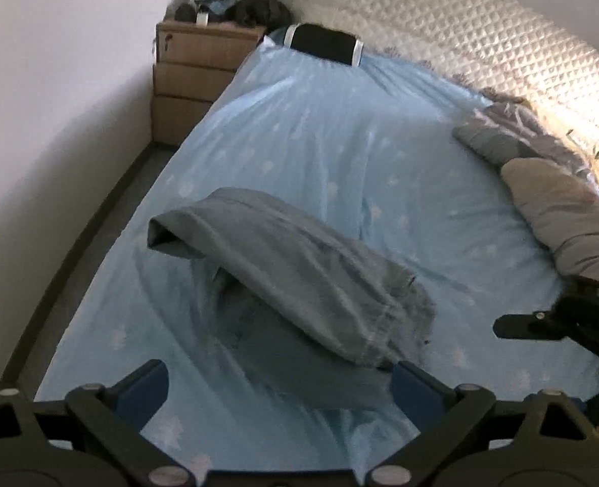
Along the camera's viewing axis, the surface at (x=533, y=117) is 116.4 cm out.
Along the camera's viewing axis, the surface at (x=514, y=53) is 127.9 cm out.
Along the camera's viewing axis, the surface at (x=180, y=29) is 120.1 cm out.
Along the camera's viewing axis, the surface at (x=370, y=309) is 39.8 cm out.
